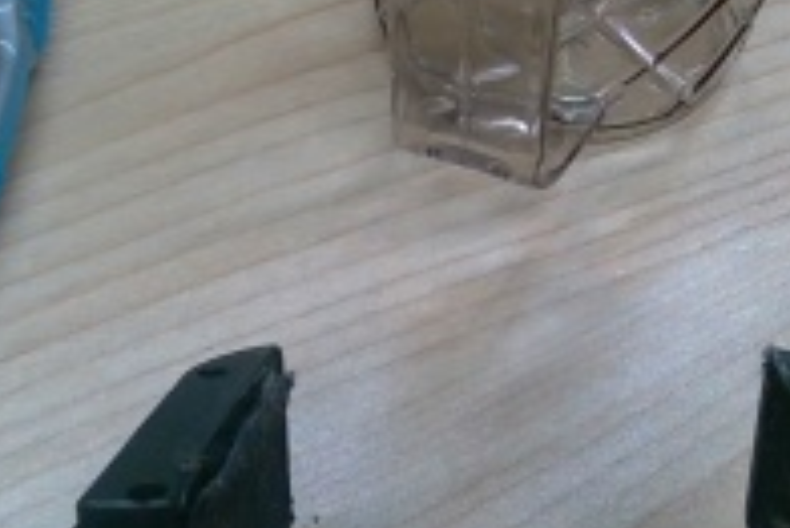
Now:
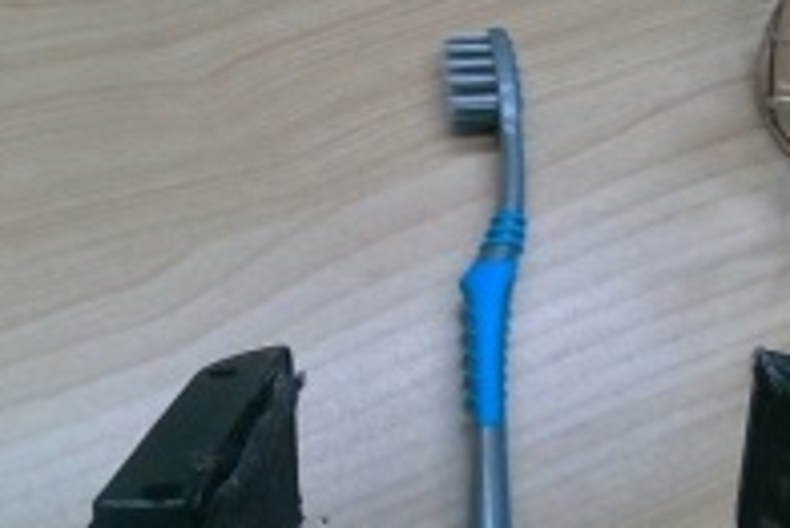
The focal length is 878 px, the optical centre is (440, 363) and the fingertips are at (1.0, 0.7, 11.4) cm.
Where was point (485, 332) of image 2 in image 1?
out of view
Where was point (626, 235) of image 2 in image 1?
[166, 186]
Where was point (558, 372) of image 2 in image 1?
[19, 370]
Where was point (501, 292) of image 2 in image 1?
out of view
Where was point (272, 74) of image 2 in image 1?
out of view
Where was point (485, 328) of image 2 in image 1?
out of view
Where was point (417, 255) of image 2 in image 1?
out of view
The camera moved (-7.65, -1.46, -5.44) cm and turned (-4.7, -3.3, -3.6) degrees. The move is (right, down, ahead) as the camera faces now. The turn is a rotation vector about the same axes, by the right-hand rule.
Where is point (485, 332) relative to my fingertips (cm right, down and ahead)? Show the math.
In image 1: out of view, so can't triangulate
Depth by eye ≈ 17.2 cm
Right of the camera = (x − centre x) × depth / focal length = (485 − 440) × 17.2 / 878 = 0.9 cm
Down from the camera = (y − centre y) × depth / focal length = (332 − 363) × 17.2 / 878 = -0.6 cm
Offset = (right, down, depth) − fingertips = (0.9, -0.6, 17.2) − (1.0, 0.7, 11.4) = (-0.1, -1.3, 5.8) cm
Between the fingers? no
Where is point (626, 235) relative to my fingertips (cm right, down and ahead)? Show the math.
In image 1: (166, 186)
Lens distortion: small
Without the rotation = (166, 186) rotated by (4.7, 3.3, 3.6) degrees = (229, 98)
Shift in x = 229 − 626 = -397 px
Pixels from centre = 229 − 440 = -211 px
Depth = (focal length × move right − pixels from centre × move ahead) / shift = (878 × (-7.65) − (-211) × (-5.44)) / (-397) = (-6716.7 − 1147.84) / (-397) = -7864.54 / (-397) = 19.8 cm
Right of the camera = (x − centre x) × depth / focal length = (626 − 440) × 19.8 / 878 = 4.2 cm
Down from the camera = (y − centre y) × depth / focal length = (235 − 363) × 19.8 / 878 = -2.9 cm
Offset = (right, down, depth) − fingertips = (4.2, -2.9, 19.8) − (1.0, 0.7, 11.4) = (3.2, -3.6, 8.4) cm
Between the fingers? no
